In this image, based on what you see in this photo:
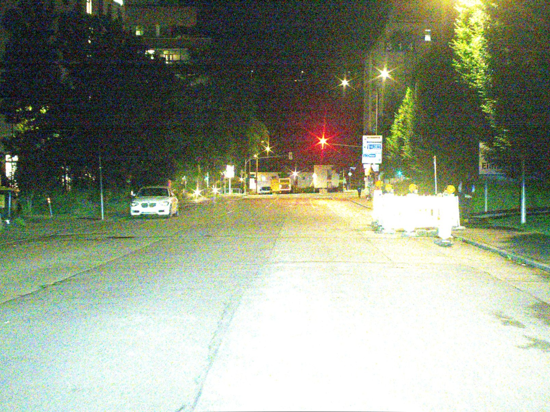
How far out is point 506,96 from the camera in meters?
32.9

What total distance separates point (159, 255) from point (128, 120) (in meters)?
34.5

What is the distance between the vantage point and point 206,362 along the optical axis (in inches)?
380

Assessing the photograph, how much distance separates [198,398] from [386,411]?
51.7 inches

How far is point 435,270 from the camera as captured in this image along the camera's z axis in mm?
19851

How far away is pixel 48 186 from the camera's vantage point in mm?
51699

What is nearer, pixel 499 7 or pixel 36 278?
pixel 36 278

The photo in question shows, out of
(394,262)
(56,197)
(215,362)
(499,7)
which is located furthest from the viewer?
(56,197)

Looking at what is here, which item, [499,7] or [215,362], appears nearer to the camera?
[215,362]

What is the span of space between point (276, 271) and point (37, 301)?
563 centimetres

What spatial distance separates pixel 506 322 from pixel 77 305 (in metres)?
5.04

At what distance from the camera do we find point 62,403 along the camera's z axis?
25.9 feet

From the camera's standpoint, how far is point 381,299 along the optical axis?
48.6ft

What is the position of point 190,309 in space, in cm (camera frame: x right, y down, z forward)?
(-97, 118, 1353)

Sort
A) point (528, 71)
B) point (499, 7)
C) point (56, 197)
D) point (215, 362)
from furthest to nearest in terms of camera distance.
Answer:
point (56, 197)
point (499, 7)
point (528, 71)
point (215, 362)

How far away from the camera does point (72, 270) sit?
1984cm

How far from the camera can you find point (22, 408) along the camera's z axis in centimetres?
778

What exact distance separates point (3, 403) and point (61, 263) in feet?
45.4

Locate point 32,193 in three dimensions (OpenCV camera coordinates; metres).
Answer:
(-9.85, -0.49, 48.04)

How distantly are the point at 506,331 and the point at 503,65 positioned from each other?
2136 cm

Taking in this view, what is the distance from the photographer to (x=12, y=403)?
7.92 metres

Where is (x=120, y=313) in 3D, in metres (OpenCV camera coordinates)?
(-1.71, 1.18, 13.09)

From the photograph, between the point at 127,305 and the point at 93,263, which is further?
the point at 93,263
